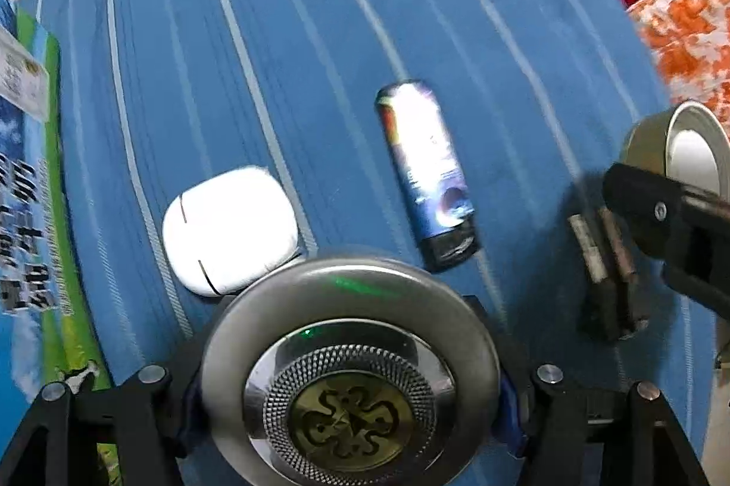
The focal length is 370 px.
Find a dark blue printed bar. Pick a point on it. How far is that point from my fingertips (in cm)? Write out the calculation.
Where the fingertips would meet: at (348, 298), depth ≈ 13.1 cm
Dark blue printed bar: at (429, 174), depth ≈ 16.2 cm
Ahead = object depth − fingertip depth = 16.2 − 13.1 = 3.1 cm
Right of the fingertips ≈ 3.6 cm
Down from the fingertips ≈ -4.8 cm
Straight-line distance = √(ahead² + right² + down²) = √(3.1² + 3.6² + (-4.8)²) = 6.8 cm
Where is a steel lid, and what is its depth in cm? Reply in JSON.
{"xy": [349, 385], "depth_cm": 7.6}
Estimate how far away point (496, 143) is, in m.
0.174
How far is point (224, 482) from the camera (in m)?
0.148
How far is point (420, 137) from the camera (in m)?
0.166
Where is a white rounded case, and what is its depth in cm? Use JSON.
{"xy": [230, 231], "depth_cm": 13.9}
